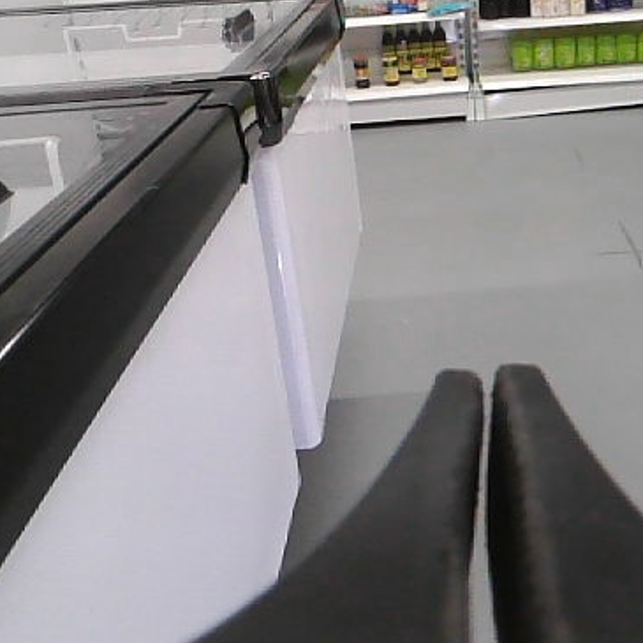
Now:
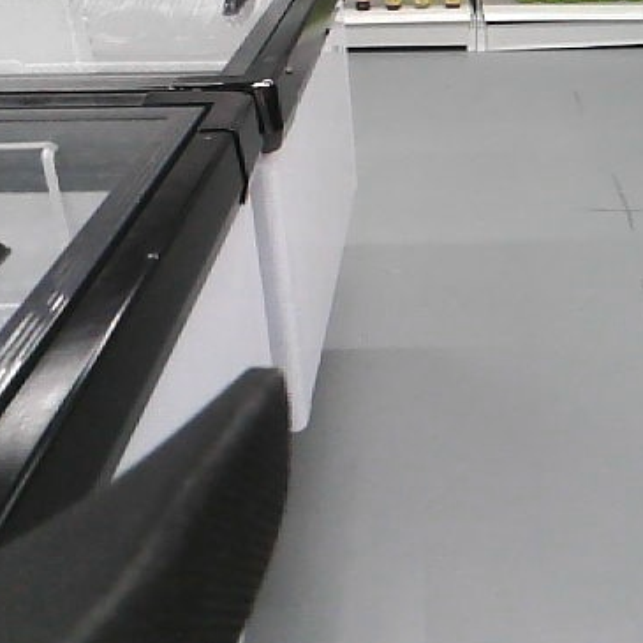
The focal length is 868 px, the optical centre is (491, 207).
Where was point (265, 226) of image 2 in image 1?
[268, 223]
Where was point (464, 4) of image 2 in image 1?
[461, 77]
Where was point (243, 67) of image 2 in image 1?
[243, 67]
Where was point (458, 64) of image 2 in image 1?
[459, 133]
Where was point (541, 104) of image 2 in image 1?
[543, 163]
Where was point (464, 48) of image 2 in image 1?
[463, 118]
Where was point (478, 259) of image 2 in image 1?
[488, 305]
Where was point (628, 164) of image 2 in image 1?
[632, 210]
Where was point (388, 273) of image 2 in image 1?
[398, 323]
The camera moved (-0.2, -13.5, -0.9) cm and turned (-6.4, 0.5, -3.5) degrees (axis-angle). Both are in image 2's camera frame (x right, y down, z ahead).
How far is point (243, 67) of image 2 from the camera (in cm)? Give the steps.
Same point in image 1: (243, 67)
Lens distortion: small
With the camera's turn undone = (243, 67) rotated by (6.4, -0.5, 3.5) degrees = (241, -51)
Parallax in y = -51 − 67 = -118 px
Pixels from centre = -51 − 207 = -258 px
Depth = (focal length × move down − pixels from centre × move ahead) ÷ parallax = (868 × (-13.5) − (-258) × (-0.9)) ÷ (-118) = (-11718 − 232.2) ÷ (-118) = -11950.2 ÷ (-118) = 101.3 cm
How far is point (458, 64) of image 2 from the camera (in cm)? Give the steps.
Same point in image 1: (459, 133)
Lens distortion: small
With the camera's turn undone = (459, 133) rotated by (6.4, -0.5, 3.5) degrees = (458, 32)
Parallax in y = 32 − 64 = -32 px
Pixels from centre = 32 − 207 = -175 px
Depth = (focal length × move down − pixels from centre × move ahead) ÷ parallax = (868 × (-13.5) − (-175) × (-0.9)) ÷ (-32) = (-11718 − 157.5) ÷ (-32) = -11875.5 ÷ (-32) = 371.1 cm
